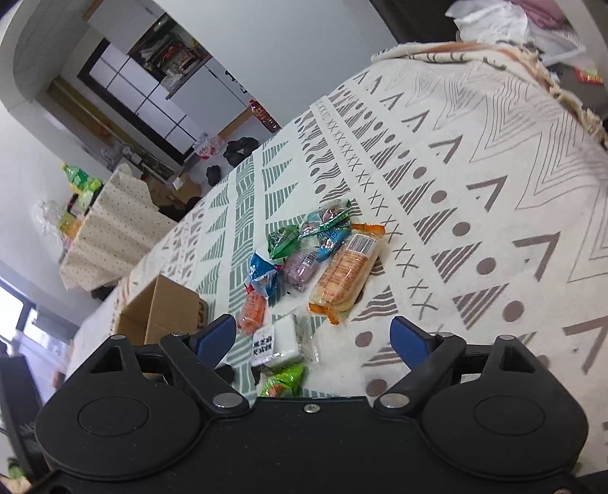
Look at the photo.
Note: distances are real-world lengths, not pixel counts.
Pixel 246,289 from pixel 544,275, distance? 0.345 metres
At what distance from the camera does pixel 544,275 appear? 0.155 metres
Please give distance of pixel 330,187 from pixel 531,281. 0.278 metres
